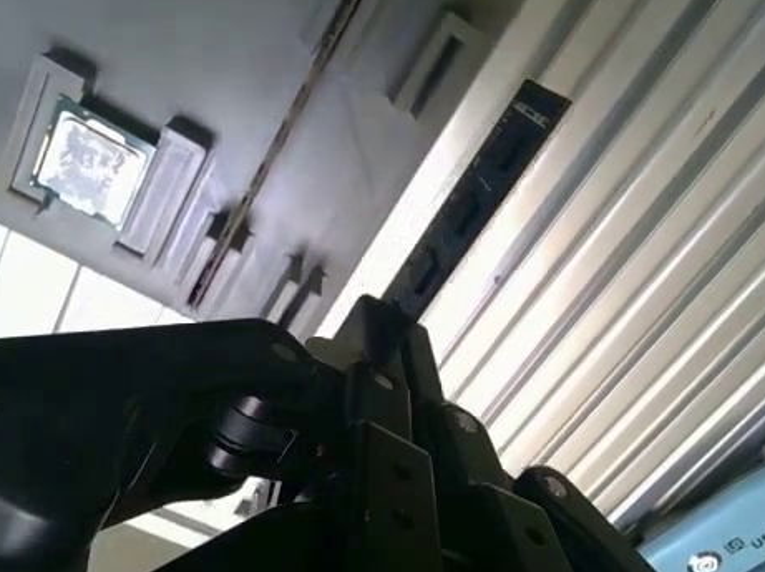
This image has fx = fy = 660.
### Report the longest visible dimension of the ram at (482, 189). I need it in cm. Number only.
5.5

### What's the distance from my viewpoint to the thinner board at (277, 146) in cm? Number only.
25.1

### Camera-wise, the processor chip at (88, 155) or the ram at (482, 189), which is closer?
ram

